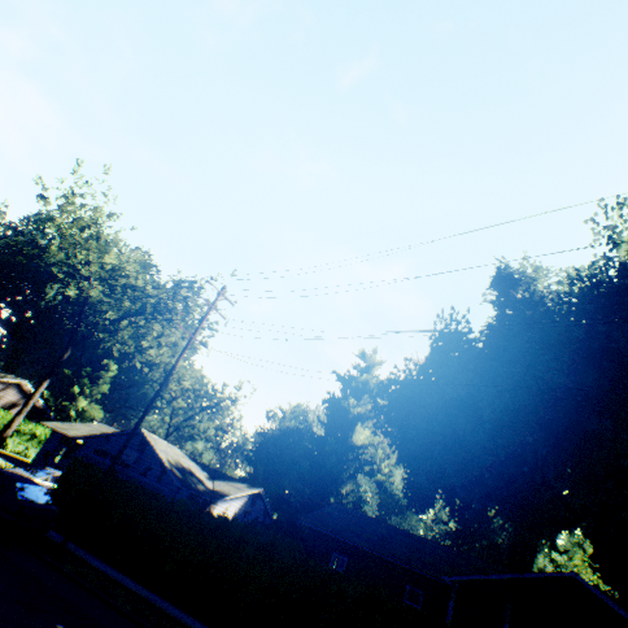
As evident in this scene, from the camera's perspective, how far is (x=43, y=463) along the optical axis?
41.5m

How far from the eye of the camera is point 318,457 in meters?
45.8

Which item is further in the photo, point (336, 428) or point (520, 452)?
point (336, 428)

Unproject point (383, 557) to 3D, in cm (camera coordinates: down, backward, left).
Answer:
(1531, -2772, -456)

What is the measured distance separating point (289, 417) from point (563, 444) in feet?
164

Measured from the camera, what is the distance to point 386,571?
27273 millimetres

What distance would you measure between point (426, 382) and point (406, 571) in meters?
13.9

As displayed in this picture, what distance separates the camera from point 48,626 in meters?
10.4

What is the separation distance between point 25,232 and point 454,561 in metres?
82.9

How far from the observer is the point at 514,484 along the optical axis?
26.2 metres

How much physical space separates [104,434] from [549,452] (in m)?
31.6

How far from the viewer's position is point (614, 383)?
2377 centimetres

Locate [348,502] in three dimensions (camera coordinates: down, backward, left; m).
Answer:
(18.43, -42.83, -3.61)

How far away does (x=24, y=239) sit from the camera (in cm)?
7545

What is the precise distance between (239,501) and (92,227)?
31.1 m

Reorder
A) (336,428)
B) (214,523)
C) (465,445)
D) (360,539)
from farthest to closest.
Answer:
(336,428), (465,445), (360,539), (214,523)

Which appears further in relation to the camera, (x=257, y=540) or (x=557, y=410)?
(x=557, y=410)

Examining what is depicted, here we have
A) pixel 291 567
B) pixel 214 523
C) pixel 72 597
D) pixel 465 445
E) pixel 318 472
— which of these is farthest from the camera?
pixel 318 472

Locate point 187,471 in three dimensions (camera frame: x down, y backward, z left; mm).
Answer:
(11643, -33208, 9309)

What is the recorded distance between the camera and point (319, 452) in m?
47.0

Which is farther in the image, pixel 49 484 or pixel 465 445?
pixel 465 445

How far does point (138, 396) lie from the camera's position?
8016 cm

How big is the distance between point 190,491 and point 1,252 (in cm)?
6513
